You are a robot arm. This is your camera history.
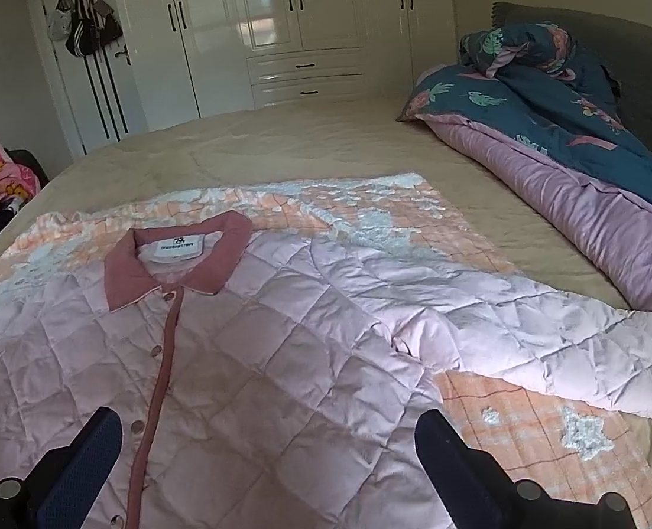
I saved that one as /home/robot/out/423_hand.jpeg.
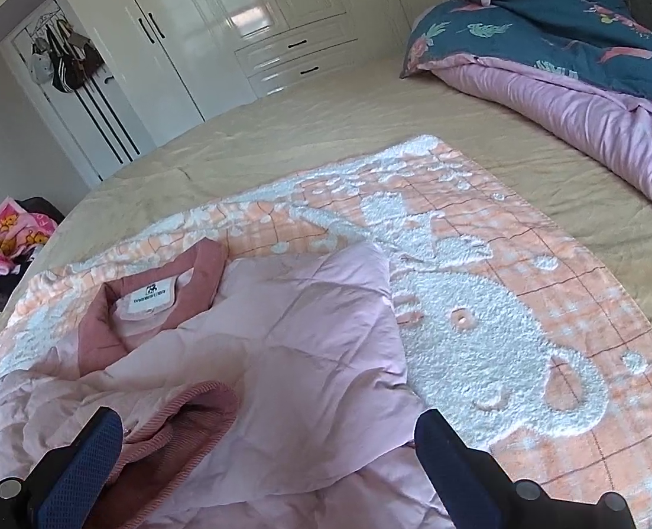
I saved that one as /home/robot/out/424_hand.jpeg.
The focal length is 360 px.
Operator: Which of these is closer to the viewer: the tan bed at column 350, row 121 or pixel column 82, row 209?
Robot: The tan bed at column 350, row 121.
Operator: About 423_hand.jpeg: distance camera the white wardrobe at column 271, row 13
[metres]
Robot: 2.07 m.
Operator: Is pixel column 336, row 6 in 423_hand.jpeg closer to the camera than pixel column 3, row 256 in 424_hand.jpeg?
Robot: No.
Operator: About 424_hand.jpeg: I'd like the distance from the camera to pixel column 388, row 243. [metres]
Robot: 0.41 m.
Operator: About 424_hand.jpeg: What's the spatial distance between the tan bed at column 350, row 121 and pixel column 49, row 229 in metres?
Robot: 1.98 m.
